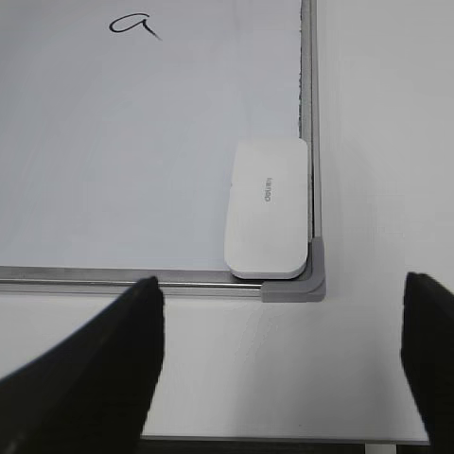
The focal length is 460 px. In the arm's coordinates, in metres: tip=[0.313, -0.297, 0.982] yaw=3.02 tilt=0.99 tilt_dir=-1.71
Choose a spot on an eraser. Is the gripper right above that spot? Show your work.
Eraser: at (267, 209)
Going straight down, the gripper lands at: (272, 426)
Gap right in the image ≈ -0.003 m
Gap up in the image ≈ 0.159 m
Image right, in the arm's axes = (cos(yaw), sin(yaw)) = (cos(3.02), sin(3.02)) = (-0.993, 0.121)
Image up, in the arm's axes = (-sin(yaw), cos(yaw)) = (-0.121, -0.993)
Move = gap right · image right + gap up · image up = -0.003 · (-0.993, 0.121) + 0.159 · (-0.121, -0.993) = (-0.016, -0.158) m
New position = tip + move = (0.313, -0.297) + (-0.016, -0.158) = (0.297, -0.455) m
Length of the move = √((-0.016)² + (-0.158)²) = 0.159 m
Lined up (within 0.02 m)? 0.159 ≥ 0.02, so no
